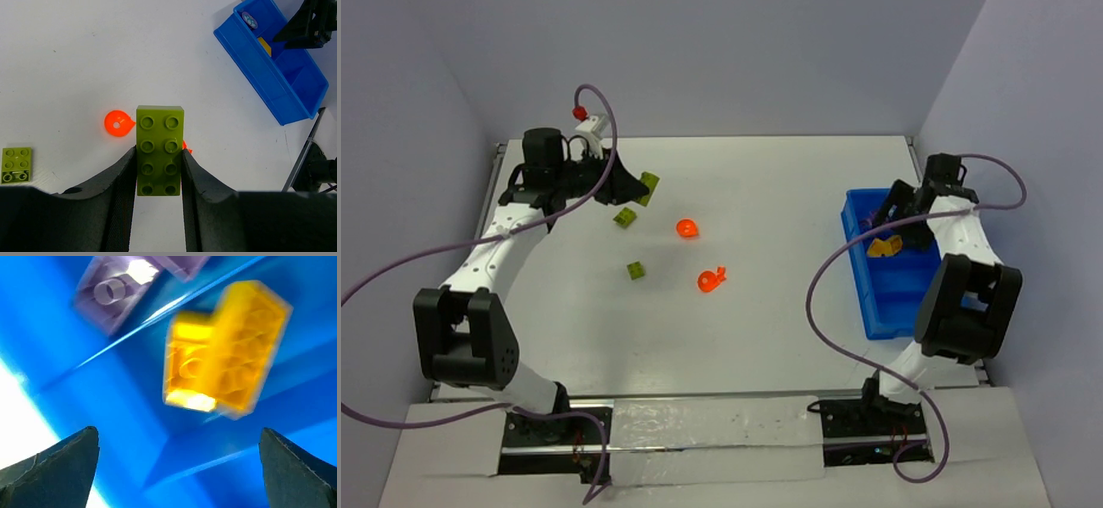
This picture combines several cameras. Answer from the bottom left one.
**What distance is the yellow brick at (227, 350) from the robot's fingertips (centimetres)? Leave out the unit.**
5.6

